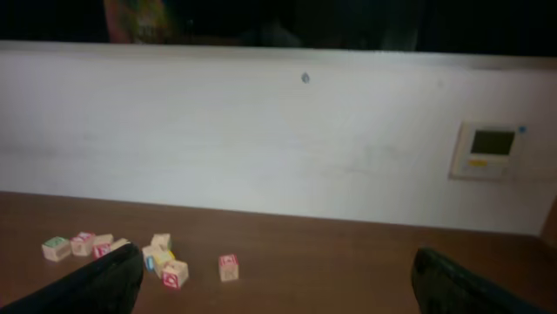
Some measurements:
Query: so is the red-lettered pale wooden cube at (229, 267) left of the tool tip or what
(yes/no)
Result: Yes
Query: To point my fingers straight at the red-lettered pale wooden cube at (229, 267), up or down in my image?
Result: Down
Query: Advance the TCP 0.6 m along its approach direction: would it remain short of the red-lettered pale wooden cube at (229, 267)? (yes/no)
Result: No
